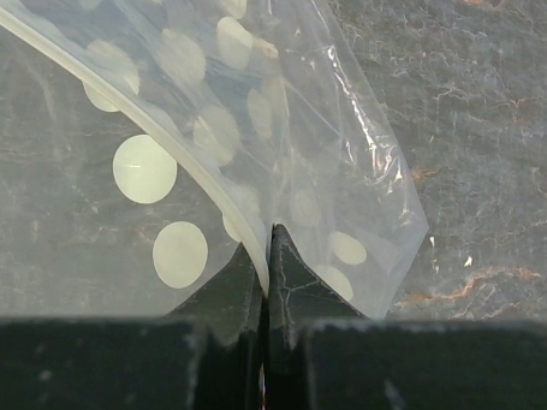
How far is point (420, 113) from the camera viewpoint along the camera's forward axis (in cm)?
38.7

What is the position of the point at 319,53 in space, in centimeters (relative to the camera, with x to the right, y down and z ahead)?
(3.3, -11.0, 33.5)

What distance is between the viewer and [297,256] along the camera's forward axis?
11.6 cm

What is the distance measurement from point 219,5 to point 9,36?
12.3 cm

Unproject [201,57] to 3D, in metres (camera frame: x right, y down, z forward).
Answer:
(-0.045, -0.091, 0.284)

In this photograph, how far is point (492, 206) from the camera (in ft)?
1.401

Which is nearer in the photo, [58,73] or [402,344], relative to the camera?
[402,344]

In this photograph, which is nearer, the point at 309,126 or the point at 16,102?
the point at 16,102

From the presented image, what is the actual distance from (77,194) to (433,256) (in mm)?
280

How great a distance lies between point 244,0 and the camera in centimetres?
30.3

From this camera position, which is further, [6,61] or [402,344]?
[6,61]

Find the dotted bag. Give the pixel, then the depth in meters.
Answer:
[249, 91], 0.302 meters

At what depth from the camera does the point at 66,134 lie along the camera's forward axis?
26.5 centimetres

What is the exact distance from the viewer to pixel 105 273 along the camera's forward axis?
0.276 metres

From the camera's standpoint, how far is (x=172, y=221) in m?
0.293

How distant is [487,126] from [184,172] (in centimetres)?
28.7

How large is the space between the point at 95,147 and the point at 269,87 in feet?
0.384

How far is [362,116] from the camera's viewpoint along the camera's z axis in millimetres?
355
